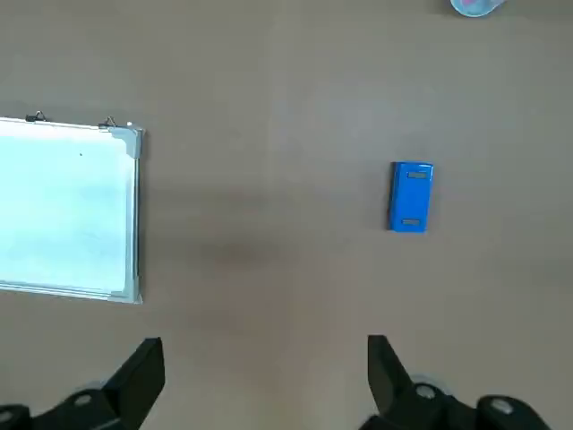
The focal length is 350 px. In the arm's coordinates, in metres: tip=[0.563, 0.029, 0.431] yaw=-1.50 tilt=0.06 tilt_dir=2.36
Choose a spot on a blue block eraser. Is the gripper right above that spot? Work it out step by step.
Blue block eraser: pixel (413, 175)
Spot straight below the gripper: (294, 210)
Error right in the picture ≈ 0.181 m
Error up in the picture ≈ 0.057 m
Picture right, in the arm's axes = (cos(yaw), sin(yaw)) = (cos(-1.50), sin(-1.50)) = (0.071, -0.997)
Picture up, in the arm's axes = (-sin(yaw), cos(yaw)) = (0.997, 0.071)
Move = error right × picture right + error up × picture up = 0.181 × (0.071, -0.997) + 0.057 × (0.997, 0.071) = (0.070, -0.176) m
New position = tip + move = (0.563, 0.029) + (0.070, -0.176) = (0.633, -0.147) m
Distance to move = √(0.070² + (-0.176)²) = 0.189 m
Lined up (within 0.02 m)? 0.189 ≥ 0.02, so no
